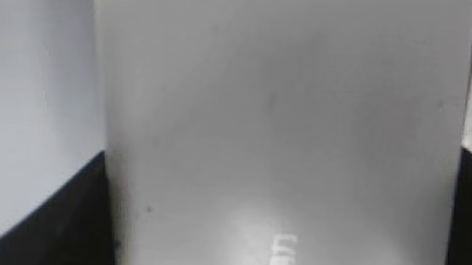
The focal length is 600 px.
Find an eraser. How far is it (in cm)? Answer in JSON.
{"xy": [285, 134], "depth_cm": 9.6}
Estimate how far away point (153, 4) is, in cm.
9.0
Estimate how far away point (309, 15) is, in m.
0.09
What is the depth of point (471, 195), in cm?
9.8
